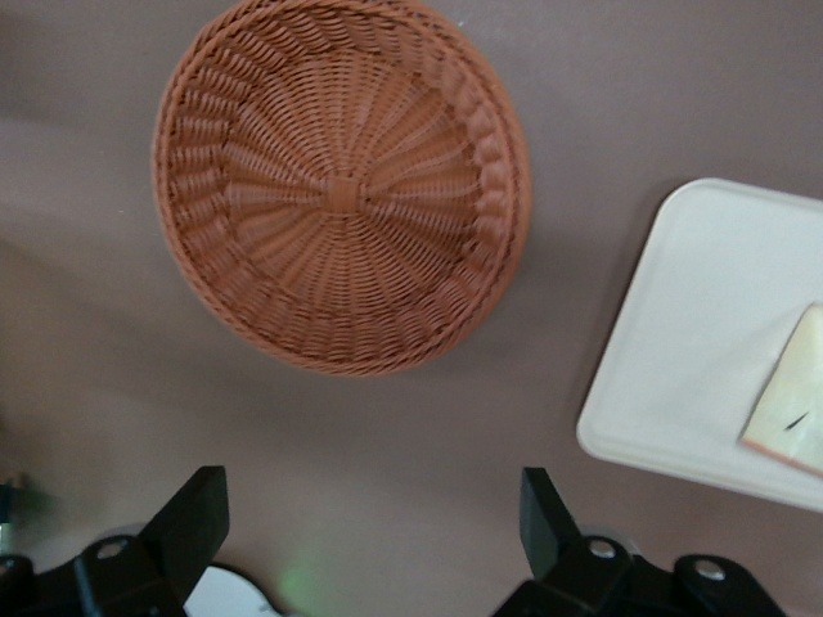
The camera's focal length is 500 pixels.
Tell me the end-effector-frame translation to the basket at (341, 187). left 2 inches, up 5 inches and forward 11 inches
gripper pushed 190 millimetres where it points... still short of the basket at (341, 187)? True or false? true
